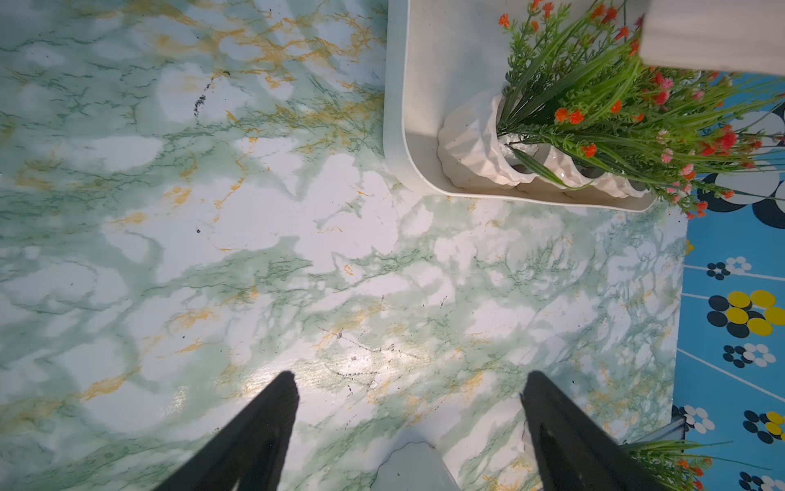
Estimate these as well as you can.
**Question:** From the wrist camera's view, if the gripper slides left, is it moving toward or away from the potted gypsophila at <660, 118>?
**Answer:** away from

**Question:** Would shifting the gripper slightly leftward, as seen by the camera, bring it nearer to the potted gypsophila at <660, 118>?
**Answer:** no

